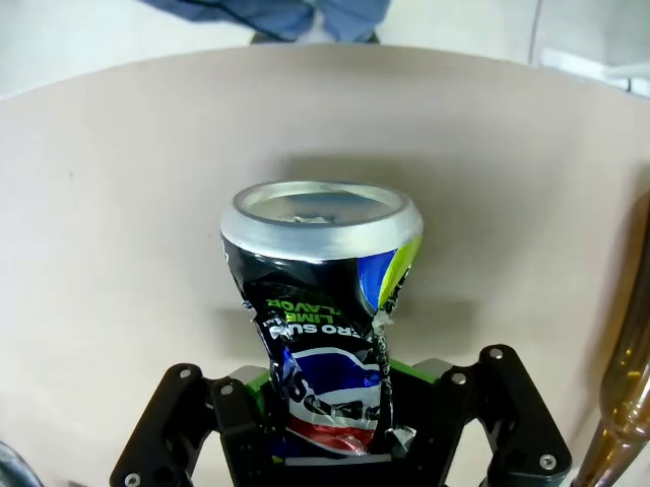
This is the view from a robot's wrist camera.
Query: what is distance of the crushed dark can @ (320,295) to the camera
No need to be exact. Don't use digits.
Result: ninety millimetres
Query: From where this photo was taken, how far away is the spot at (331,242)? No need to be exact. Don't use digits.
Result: eighty-five millimetres
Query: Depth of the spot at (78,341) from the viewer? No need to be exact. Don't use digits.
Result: one hundred sixty-six millimetres
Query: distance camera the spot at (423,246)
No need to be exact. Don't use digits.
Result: one hundred thirty-six millimetres
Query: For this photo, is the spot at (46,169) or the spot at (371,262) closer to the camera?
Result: the spot at (371,262)
